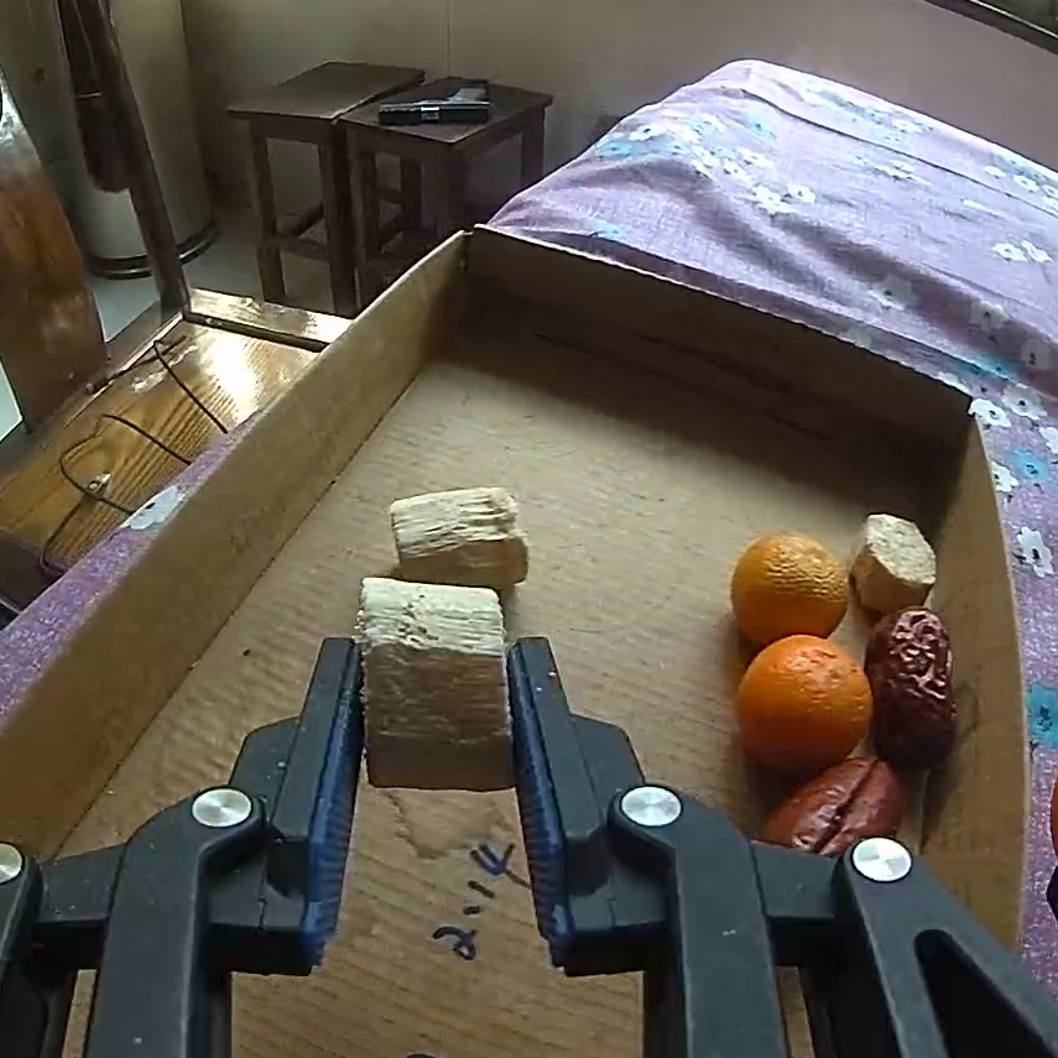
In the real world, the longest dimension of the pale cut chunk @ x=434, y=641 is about 1.2 inches.
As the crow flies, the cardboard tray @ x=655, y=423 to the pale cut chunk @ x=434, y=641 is 6.8 inches.
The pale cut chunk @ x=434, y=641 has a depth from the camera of 4.2 inches.
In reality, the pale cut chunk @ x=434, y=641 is 0.8 inches wide.
